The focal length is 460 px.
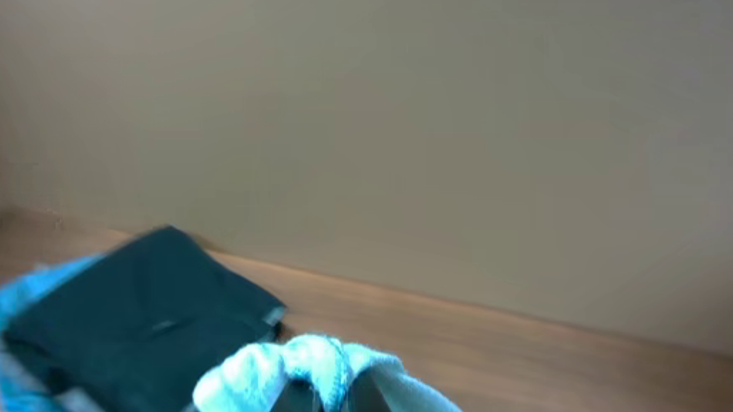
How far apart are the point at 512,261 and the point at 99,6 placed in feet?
2.316

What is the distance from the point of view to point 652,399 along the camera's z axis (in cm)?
79.7

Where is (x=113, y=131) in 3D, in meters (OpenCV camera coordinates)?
(-0.375, -0.110, 0.661)

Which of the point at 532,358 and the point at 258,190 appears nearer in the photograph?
the point at 258,190

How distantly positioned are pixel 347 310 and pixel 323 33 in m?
0.442

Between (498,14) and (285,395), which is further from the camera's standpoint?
(498,14)

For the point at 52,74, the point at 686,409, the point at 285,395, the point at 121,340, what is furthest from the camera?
the point at 686,409

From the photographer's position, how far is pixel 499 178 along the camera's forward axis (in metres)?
0.679

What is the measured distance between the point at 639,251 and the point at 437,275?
1.046 feet

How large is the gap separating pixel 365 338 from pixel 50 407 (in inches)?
17.17

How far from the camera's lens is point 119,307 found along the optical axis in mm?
541

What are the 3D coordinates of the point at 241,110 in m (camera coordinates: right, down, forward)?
(-0.173, -0.132, 0.630)

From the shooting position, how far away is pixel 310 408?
0.069m

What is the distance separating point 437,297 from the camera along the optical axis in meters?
0.852

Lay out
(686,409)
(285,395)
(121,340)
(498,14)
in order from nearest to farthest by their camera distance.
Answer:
(285,395) < (121,340) < (498,14) < (686,409)

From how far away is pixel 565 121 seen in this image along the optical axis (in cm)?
61.8

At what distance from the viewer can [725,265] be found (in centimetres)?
76.7

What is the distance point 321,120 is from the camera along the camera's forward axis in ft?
2.080

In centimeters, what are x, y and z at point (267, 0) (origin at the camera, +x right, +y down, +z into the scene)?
(-11.7, -24.1, 54.0)

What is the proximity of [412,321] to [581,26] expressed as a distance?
0.502 m

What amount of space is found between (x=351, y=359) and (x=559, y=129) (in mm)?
608

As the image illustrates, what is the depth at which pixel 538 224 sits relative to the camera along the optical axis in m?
0.730

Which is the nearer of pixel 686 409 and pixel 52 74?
pixel 52 74
